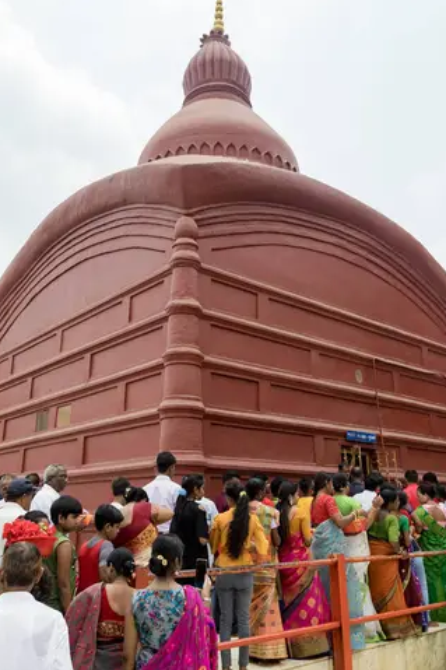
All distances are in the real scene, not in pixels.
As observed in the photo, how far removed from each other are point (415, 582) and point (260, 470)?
3.04 m

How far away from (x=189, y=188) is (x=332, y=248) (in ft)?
10.5

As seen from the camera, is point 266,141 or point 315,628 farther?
point 266,141

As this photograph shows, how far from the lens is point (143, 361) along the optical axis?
9225 mm

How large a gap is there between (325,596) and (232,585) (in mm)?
1218

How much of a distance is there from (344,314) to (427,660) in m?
6.29

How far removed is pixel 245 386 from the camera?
904cm

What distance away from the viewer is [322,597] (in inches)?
202

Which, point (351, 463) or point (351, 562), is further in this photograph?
point (351, 463)

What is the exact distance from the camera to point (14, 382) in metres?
13.8

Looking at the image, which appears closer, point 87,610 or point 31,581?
point 31,581

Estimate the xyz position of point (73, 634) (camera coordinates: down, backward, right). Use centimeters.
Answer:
(139, -284, -70)

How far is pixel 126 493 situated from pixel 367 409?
702 cm

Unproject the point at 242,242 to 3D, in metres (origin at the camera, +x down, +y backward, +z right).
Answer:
(-1.57, -9.94, 0.33)

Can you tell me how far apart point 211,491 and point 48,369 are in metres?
5.59

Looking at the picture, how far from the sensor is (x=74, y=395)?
35.7ft

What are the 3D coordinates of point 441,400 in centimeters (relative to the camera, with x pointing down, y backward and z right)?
(140, -1276, 469)

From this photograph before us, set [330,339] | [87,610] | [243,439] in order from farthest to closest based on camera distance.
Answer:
[330,339]
[243,439]
[87,610]

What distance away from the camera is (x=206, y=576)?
365 cm

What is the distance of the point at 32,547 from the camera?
2.25 meters

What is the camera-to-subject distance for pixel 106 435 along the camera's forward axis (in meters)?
9.64

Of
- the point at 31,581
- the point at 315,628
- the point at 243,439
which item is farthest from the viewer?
the point at 243,439

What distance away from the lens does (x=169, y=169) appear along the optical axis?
9.63 metres
